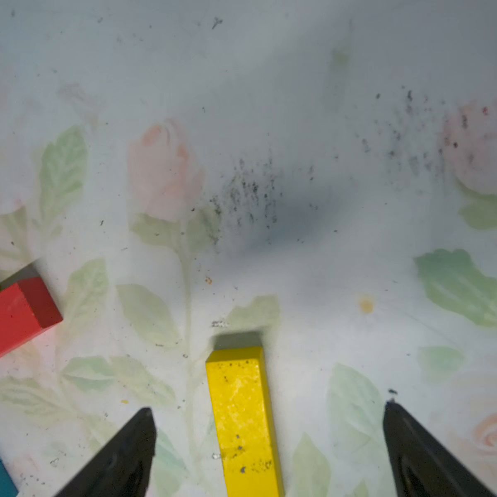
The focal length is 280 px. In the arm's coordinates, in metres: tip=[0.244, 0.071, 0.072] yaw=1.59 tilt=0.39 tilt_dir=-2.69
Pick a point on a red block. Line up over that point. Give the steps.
Red block: pixel (6, 322)
Spot straight below the gripper: (279, 338)
Gap right in the picture ≈ -0.157 m
Gap up in the picture ≈ 0.005 m
Picture right, in the arm's axes = (cos(yaw), sin(yaw)) = (cos(1.59), sin(1.59)) = (-0.019, 1.000)
Picture up, in the arm's axes = (-sin(yaw), cos(yaw)) = (-1.000, -0.019)
Move = gap right × picture right + gap up × picture up = -0.157 × (-0.019, 1.000) + 0.005 × (-1.000, -0.019) = (-0.002, -0.157) m
Goal = tip + move = (0.244, 0.071) + (-0.002, -0.157) = (0.242, -0.086) m
Length of the move = √((-0.002)² + (-0.157)²) = 0.157 m
Lined up before moving (within 0.02 m)? 0.157 ≥ 0.02, so no
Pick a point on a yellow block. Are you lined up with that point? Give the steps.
Yellow block: pixel (235, 368)
Spot straight below the gripper: (279, 338)
Gap right in the picture ≈ -0.021 m
Gap up in the picture ≈ -0.011 m
Picture right, in the arm's axes = (cos(yaw), sin(yaw)) = (cos(1.59), sin(1.59)) = (-0.019, 1.000)
Picture up, in the arm's axes = (-sin(yaw), cos(yaw)) = (-1.000, -0.019)
Move = gap right × picture right + gap up × picture up = -0.021 × (-0.019, 1.000) + (-0.011) × (-1.000, -0.019) = (0.011, -0.021) m
Goal = tip + move = (0.244, 0.071) + (0.011, -0.021) = (0.255, 0.050) m
Length of the move = √(0.011² + (-0.021)²) = 0.024 m
Lined up (within 0.02 m)? 0.024 ≥ 0.02, so no
